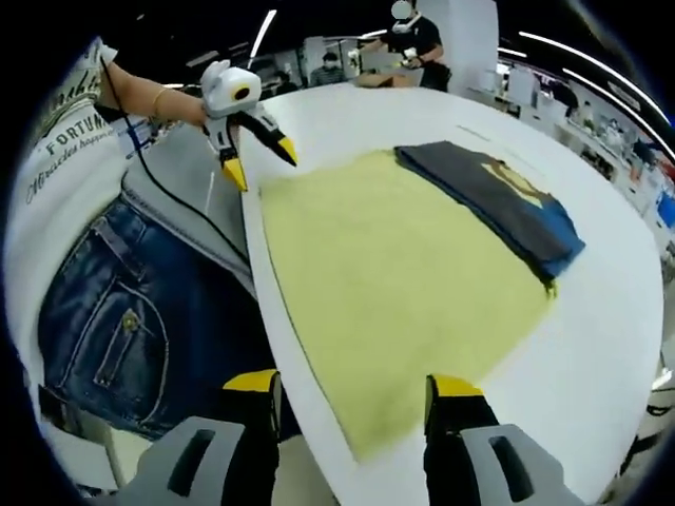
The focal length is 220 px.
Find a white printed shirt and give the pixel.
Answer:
(63, 158)

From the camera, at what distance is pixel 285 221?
0.268 meters

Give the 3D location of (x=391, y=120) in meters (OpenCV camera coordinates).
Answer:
(0.117, -0.404, 0.502)

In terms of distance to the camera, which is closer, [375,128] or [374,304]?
[374,304]

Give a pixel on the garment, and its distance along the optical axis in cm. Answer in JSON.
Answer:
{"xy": [496, 200], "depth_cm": 24.5}

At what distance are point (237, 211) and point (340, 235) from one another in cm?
19.4

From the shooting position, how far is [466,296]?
0.571ft

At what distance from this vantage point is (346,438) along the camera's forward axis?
0.409 ft

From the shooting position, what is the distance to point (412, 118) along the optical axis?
514 millimetres

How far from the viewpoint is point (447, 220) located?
0.235 meters

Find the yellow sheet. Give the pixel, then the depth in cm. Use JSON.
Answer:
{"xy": [401, 285], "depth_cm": 19.1}

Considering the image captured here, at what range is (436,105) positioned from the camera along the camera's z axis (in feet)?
2.091

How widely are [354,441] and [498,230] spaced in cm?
25.6

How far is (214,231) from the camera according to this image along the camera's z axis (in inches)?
8.57

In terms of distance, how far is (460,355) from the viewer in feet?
0.478

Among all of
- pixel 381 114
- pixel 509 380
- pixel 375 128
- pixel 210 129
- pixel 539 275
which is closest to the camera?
pixel 509 380

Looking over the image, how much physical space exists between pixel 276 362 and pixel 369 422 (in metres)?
0.088

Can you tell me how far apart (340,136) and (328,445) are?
20.90 inches

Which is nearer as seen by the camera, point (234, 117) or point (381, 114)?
point (234, 117)

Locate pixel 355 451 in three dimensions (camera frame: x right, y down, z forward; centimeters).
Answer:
(0.5, 12.6, 11.7)
